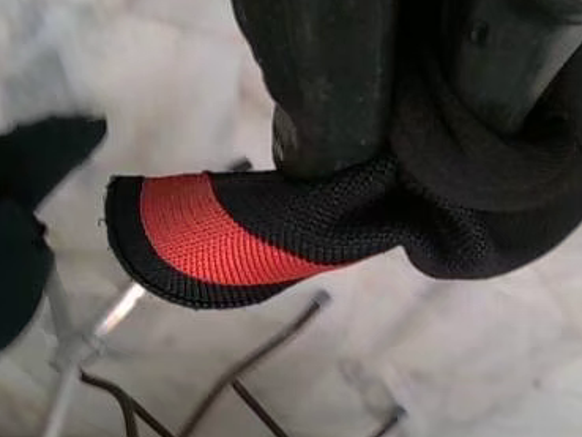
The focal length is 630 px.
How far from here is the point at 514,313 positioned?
1.127 m

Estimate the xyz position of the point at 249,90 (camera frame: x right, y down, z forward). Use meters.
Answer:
(-0.057, -0.185, 0.927)

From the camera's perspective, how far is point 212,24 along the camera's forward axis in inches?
34.48

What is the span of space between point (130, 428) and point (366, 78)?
3.811ft

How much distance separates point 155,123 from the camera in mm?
988

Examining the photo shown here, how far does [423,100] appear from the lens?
0.219 ft

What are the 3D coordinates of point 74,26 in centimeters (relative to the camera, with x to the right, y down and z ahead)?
(-29.7, -26.7, 91.2)

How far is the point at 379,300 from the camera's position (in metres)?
1.155

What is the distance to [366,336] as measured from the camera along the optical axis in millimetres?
1225

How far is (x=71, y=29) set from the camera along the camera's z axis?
36.05 inches

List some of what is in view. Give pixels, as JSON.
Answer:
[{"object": "garment", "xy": [220, 237]}]

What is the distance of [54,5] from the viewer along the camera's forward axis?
2.950 feet
